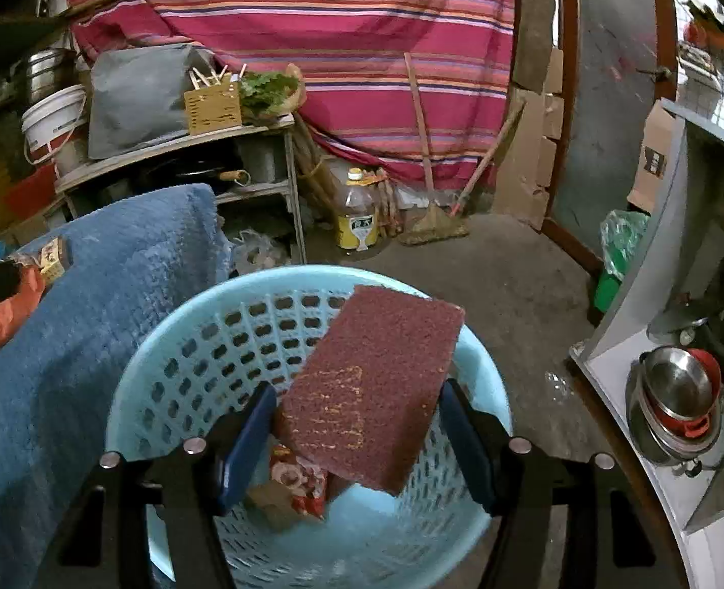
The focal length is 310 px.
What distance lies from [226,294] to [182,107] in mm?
769

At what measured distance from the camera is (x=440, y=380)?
112mm

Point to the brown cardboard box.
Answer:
(654, 164)

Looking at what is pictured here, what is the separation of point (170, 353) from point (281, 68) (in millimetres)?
1051

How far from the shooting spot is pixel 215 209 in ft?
1.562

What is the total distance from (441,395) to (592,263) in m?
1.422

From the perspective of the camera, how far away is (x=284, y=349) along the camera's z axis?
11.38 inches

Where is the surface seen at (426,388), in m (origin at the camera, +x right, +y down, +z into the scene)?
(0.024, 0.034, 0.110)

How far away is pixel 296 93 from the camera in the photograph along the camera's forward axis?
2.786 ft

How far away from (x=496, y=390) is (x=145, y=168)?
1084mm

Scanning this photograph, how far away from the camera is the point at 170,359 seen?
19.9 cm

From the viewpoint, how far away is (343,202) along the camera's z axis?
108.4 centimetres

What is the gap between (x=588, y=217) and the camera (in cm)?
108.1

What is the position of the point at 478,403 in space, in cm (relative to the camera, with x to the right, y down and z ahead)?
(7.4, 6.9, 18.1)

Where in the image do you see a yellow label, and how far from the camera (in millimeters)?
[357,222], 1079 millimeters

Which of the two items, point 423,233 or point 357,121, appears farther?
point 423,233

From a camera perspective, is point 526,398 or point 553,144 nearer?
point 526,398

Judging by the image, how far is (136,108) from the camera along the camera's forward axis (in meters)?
0.598

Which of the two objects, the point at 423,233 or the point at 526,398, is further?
the point at 423,233
